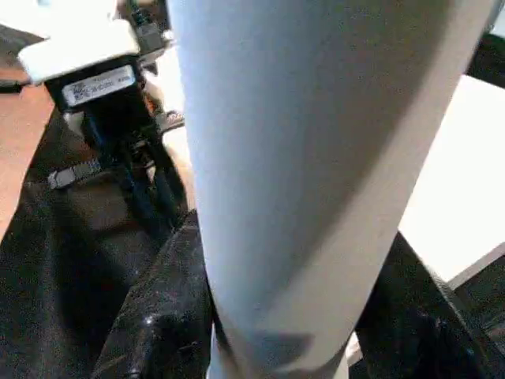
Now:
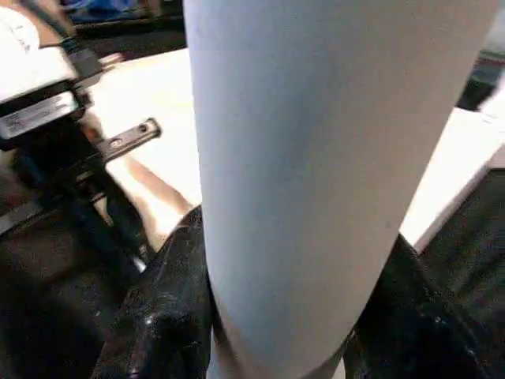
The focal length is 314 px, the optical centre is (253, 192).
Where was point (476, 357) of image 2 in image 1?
on the gripper
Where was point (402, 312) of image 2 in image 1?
on the gripper
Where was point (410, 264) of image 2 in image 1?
on the gripper
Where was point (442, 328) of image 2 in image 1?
on the gripper
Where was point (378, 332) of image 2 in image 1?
on the gripper
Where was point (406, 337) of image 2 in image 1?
on the gripper
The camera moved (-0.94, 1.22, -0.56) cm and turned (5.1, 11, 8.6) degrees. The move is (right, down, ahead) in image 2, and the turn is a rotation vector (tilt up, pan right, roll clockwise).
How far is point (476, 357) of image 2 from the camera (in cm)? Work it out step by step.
Same point in image 1: it moves with the camera, so can't triangulate
Depth by eye ≈ 5.5 cm
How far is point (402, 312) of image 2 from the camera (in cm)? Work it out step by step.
Same point in image 1: it moves with the camera, so can't triangulate
Depth by eye ≈ 6.5 cm
